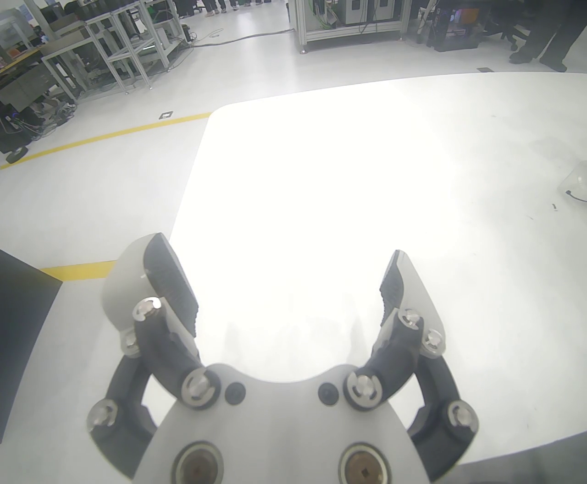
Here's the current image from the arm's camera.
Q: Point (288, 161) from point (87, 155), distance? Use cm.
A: 256.0 cm.
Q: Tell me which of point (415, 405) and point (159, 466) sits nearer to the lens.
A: Point (159, 466).
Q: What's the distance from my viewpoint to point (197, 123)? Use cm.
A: 194.4 cm.
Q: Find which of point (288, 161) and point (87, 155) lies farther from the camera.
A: Point (87, 155).
